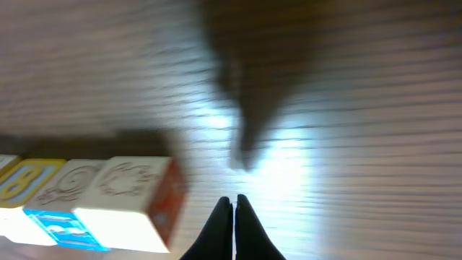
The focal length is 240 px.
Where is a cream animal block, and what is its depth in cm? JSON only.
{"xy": [128, 204], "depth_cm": 8.3}
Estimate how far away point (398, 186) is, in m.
0.09
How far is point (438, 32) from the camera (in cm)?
6.1
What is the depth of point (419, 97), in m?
0.07
